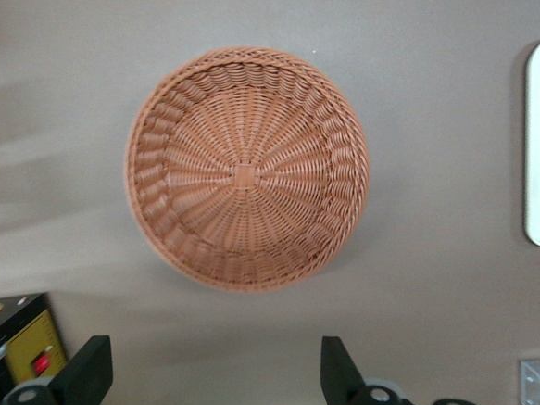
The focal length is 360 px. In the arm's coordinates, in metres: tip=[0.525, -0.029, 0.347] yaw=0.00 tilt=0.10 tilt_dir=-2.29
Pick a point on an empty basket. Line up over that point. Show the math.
Empty basket: pixel (245, 171)
Where the gripper would land: (251, 207)
Offset right in the image ≈ -0.007 m
Offset up in the image ≈ 0.047 m
Image right, in the arm's axes = (cos(yaw), sin(yaw)) = (cos(0.00), sin(0.00)) = (1.000, 0.000)
Image up, in the arm's axes = (-sin(yaw), cos(yaw)) = (0.000, 1.000)
Move = offset right × image right + offset up × image up = -0.007 × (1.000, 0.000) + 0.047 × (0.000, 1.000) = (-0.007, 0.047) m
Target = tip + move = (0.525, -0.029) + (-0.007, 0.047) = (0.518, 0.018) m
Length of the move = √((-0.007)² + 0.047²) = 0.048 m
Lined up before the move (within 0.02 m)? 0.048 ≥ 0.02, so no
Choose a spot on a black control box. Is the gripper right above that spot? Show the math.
Black control box: pixel (3, 343)
Where the gripper would land: (251, 207)
Offset right in the image ≈ -0.310 m
Offset up in the image ≈ -0.156 m
Image right, in the arm's axes = (cos(yaw), sin(yaw)) = (cos(0.00), sin(0.00)) = (1.000, 0.000)
Image up, in the arm's axes = (-sin(yaw), cos(yaw)) = (0.000, 1.000)
Move = offset right × image right + offset up × image up = -0.310 × (1.000, 0.000) + (-0.156) × (0.000, 1.000) = (-0.310, -0.156) m
Target = tip + move = (0.525, -0.029) + (-0.310, -0.156) = (0.215, -0.185) m
Length of the move = √((-0.310)² + (-0.156)²) = 0.347 m
Lined up (within 0.02 m)? 0.347 ≥ 0.02, so no
